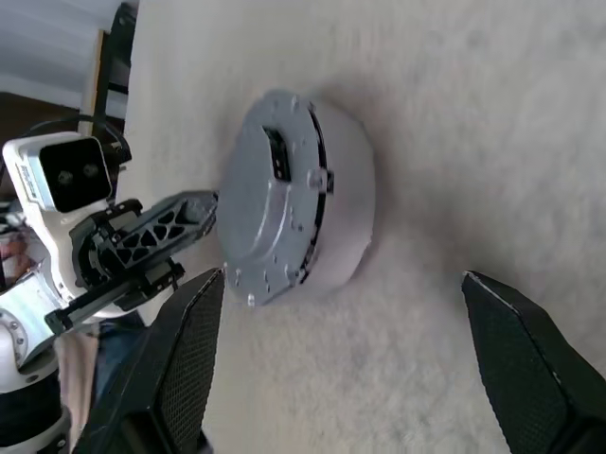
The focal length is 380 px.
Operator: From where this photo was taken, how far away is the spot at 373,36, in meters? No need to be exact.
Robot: Approx. 0.15m.
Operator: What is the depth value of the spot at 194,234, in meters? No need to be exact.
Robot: Approx. 0.18m.
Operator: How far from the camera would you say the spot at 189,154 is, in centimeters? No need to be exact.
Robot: Approx. 33cm.
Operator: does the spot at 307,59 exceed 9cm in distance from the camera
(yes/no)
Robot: Yes.
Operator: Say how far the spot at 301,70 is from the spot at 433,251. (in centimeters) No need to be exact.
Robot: Approx. 12cm.
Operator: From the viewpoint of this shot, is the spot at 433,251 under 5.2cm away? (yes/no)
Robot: No.
